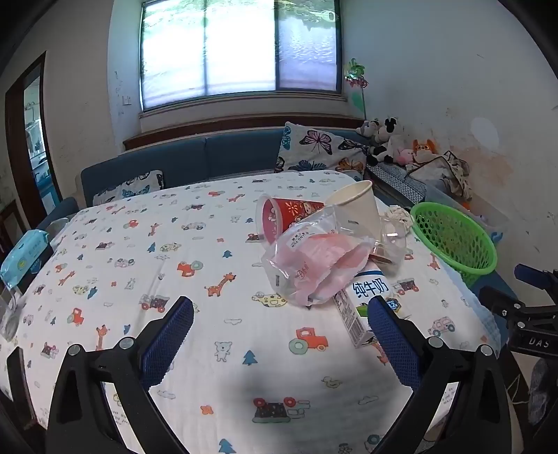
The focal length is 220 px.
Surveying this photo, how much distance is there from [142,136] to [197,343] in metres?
1.747

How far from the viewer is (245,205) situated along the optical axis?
49.6cm

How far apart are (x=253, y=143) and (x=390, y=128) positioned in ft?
3.018

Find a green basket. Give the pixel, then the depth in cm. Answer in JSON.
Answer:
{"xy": [453, 238], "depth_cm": 48.1}

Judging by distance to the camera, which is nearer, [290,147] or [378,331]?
[378,331]

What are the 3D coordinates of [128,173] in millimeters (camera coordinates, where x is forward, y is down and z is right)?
(1159, -439, -1027)

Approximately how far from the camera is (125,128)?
1.268 m

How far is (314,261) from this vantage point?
23.7 centimetres

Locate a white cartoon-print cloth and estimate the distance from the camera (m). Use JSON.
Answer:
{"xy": [174, 262], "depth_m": 0.335}

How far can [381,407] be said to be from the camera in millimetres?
149

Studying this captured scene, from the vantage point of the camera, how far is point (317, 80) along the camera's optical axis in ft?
5.694

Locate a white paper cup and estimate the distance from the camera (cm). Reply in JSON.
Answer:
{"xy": [359, 205], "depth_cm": 25.5}

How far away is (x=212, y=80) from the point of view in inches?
62.00

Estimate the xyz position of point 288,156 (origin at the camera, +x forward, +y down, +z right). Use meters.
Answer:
(1.251, -0.493, 0.063)

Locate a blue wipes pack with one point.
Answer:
(24, 255)

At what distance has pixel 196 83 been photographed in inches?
61.26

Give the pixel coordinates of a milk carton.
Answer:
[363,307]

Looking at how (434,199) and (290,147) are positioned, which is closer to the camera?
(434,199)

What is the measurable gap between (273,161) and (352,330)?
1.259 m

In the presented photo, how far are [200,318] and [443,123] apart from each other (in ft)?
4.718

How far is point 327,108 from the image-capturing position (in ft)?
6.040

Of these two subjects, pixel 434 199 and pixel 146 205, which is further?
pixel 434 199
